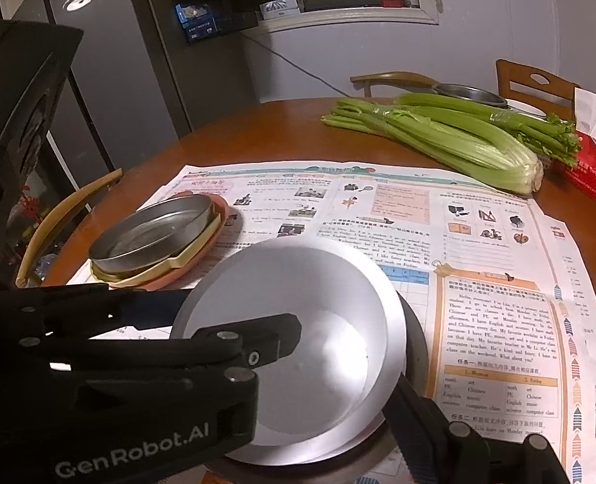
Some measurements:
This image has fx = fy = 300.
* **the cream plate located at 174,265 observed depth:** 0.23 metres
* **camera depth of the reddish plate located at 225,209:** 0.30 metres
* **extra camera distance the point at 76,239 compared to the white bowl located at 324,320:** 0.25 metres
